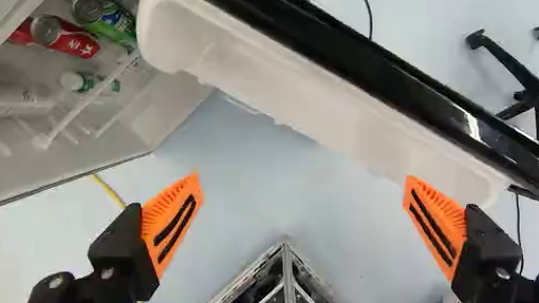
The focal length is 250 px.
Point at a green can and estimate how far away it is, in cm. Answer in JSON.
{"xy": [96, 12], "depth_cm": 41.7}
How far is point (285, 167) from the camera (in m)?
0.996
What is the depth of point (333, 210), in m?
1.027
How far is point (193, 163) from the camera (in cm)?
94.7
